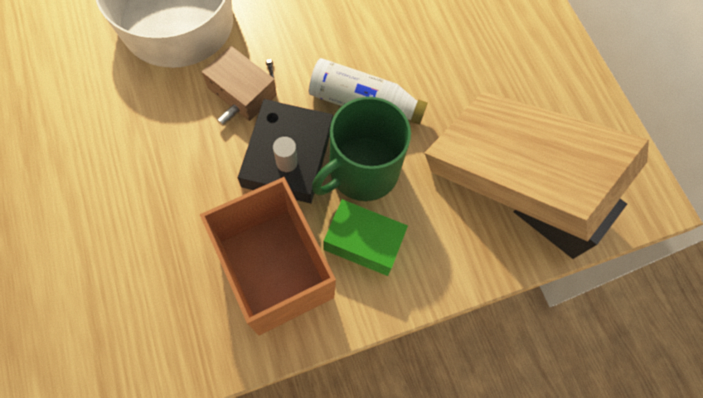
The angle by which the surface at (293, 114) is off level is 0°.
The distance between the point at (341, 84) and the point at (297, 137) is 87 millimetres.
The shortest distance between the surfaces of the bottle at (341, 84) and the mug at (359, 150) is 19 millimetres.
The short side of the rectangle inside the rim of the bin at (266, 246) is 86 millimetres.
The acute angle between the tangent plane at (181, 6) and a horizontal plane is 0°.
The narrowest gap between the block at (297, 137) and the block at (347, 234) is 36 millimetres.
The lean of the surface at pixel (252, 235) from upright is 90°.
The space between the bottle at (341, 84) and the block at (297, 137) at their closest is 22 millimetres.
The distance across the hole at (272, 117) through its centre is 15 millimetres.
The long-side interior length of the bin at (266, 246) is 114 millimetres.
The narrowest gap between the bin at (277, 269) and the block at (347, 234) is 14 millimetres.
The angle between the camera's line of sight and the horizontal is 69°.
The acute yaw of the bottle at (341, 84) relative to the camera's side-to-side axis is 20°.
